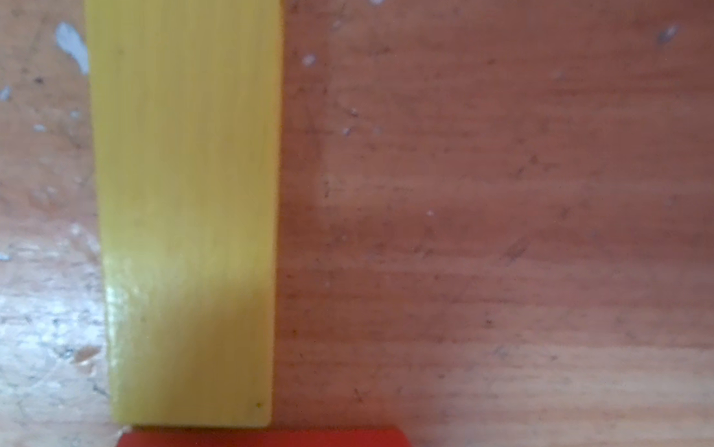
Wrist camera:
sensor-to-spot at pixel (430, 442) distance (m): 0.098
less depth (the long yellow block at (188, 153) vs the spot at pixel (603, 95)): long yellow block at (188, 153)
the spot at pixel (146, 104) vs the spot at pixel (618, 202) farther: spot at pixel (618, 202)
